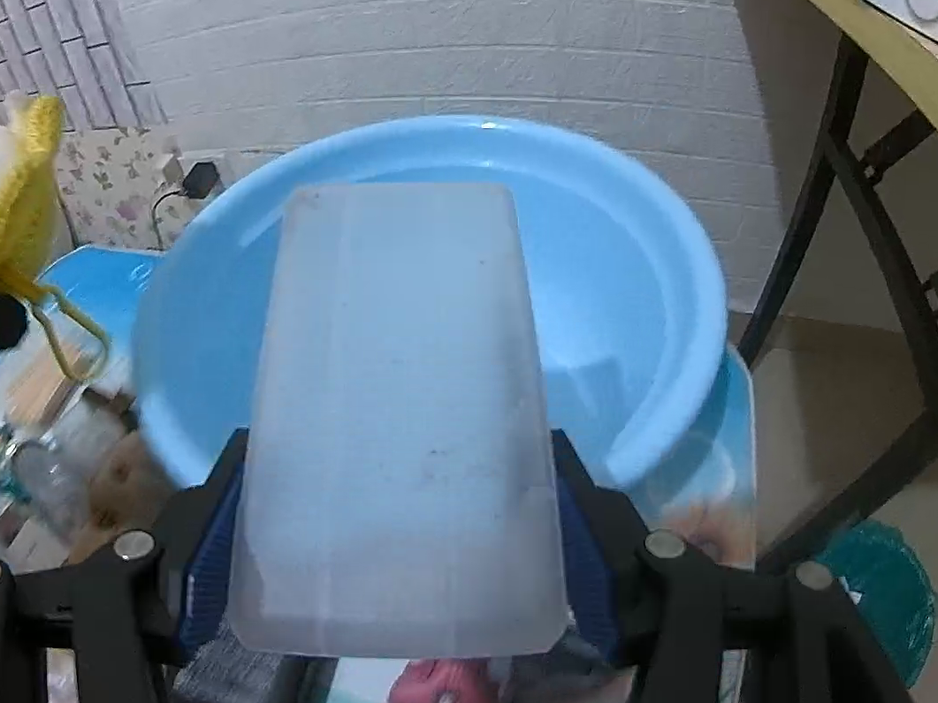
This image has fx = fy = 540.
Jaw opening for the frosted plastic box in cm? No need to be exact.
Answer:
6
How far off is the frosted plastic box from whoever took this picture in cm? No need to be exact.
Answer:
10
